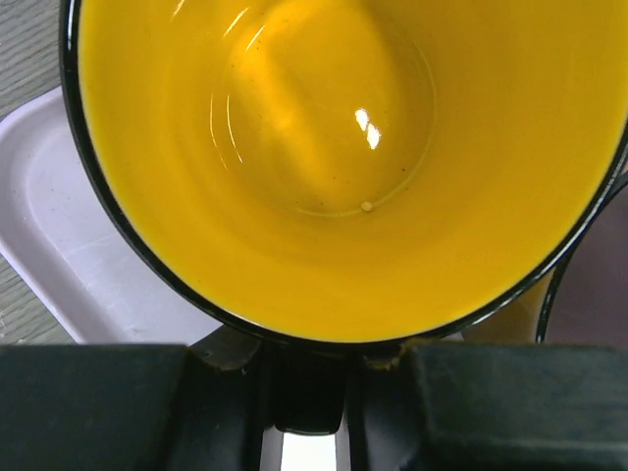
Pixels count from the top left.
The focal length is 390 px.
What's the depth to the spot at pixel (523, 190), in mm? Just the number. 89
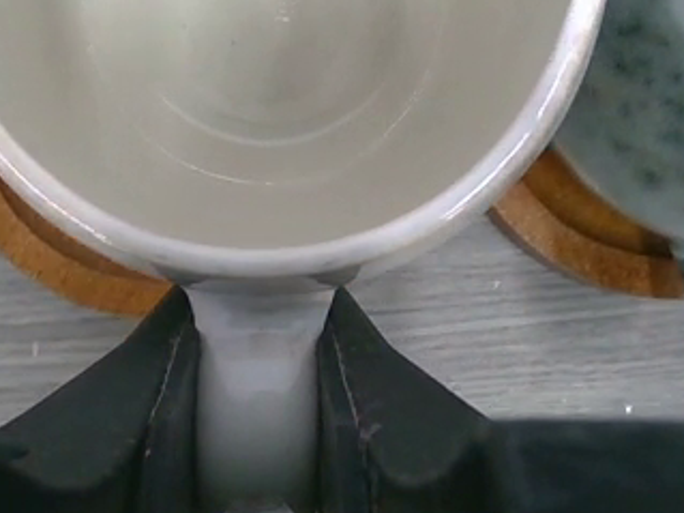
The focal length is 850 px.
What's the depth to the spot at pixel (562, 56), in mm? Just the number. 100
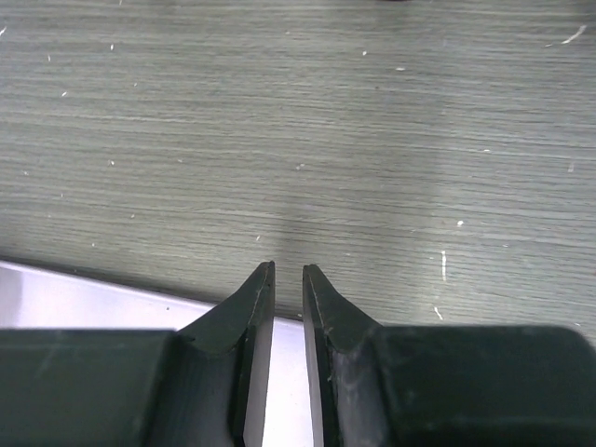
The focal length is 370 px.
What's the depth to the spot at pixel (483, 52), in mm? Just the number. 194
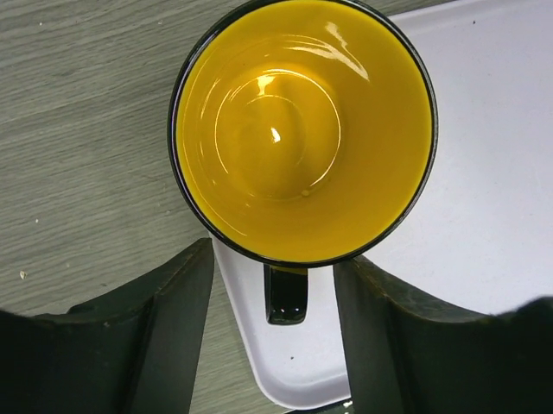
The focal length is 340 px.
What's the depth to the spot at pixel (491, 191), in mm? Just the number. 215
